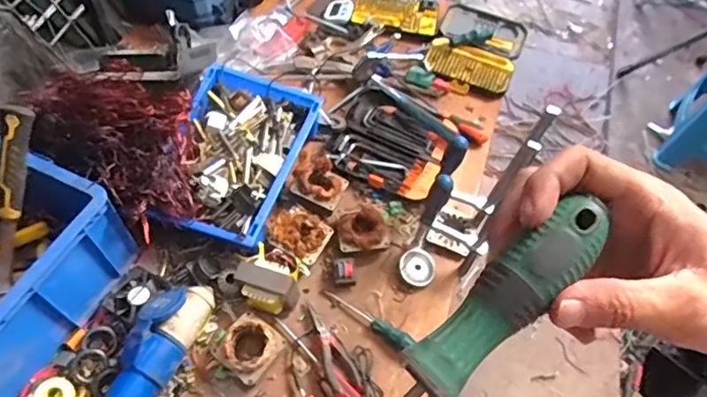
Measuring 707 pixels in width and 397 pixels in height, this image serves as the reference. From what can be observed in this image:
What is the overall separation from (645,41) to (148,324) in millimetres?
2604

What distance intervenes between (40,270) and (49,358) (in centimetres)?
16.0

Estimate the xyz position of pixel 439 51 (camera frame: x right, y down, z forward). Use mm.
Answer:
(190, -324, 1157)

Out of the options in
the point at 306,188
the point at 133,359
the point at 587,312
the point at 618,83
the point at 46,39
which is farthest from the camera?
the point at 618,83

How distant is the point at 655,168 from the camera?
82.24 inches

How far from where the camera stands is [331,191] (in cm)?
89.3

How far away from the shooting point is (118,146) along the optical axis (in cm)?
75.0

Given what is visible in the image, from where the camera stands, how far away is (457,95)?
1.097m

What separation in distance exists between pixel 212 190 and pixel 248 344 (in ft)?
0.809

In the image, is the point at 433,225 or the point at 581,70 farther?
the point at 581,70

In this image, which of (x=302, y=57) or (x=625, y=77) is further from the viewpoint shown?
(x=625, y=77)

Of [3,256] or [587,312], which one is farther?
[3,256]

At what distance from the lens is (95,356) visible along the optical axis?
2.454 feet

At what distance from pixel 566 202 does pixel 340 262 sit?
639 mm

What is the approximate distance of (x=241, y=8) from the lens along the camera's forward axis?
1.119m

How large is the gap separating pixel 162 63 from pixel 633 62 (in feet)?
7.421

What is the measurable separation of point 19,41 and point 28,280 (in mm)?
917

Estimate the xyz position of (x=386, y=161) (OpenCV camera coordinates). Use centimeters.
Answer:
(6.3, -7.1, 99.1)

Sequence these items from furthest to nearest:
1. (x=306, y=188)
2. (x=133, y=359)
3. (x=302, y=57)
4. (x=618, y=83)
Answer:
(x=618, y=83) > (x=302, y=57) > (x=306, y=188) > (x=133, y=359)

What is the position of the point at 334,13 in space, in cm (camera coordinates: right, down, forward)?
(-4.3, -42.2, 119.5)

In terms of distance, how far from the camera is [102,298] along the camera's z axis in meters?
0.778

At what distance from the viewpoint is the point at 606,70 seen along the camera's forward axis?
2.382 metres

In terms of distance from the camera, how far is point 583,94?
2277 mm
